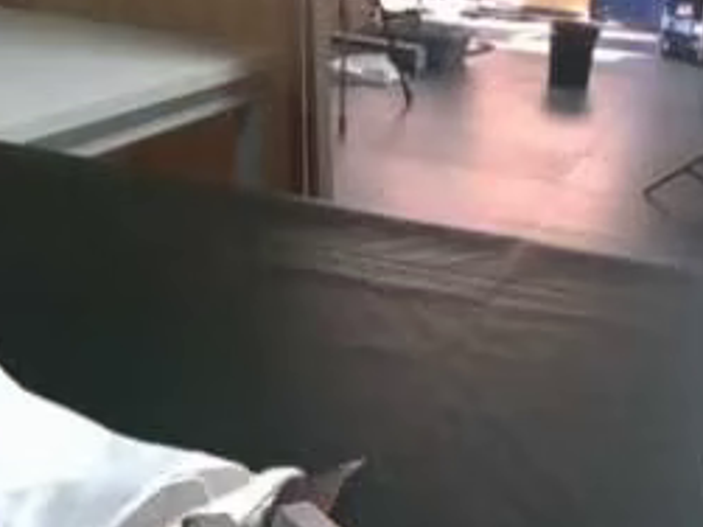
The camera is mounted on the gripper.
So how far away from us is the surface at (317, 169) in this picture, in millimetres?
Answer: 1231 mm
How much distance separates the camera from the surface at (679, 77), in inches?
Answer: 216.9 in
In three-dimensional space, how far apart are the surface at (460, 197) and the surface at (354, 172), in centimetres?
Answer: 46.3 cm
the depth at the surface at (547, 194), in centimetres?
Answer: 336.5 cm
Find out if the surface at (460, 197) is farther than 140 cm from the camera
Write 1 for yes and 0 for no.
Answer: 1
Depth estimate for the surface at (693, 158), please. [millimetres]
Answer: 3850 mm
